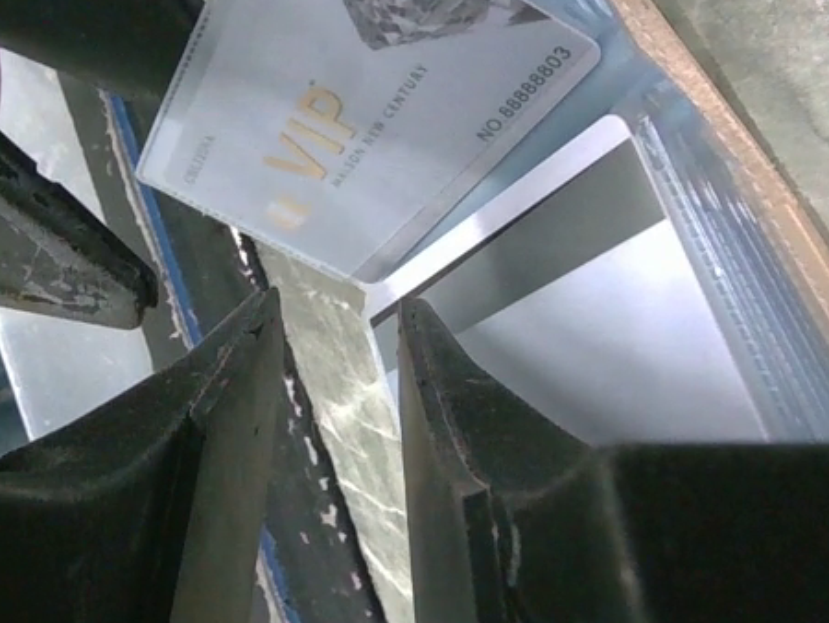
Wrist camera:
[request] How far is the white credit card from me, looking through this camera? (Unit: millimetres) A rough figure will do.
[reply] 131 mm
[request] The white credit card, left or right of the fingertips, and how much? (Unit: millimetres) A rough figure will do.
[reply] 7 mm to the right
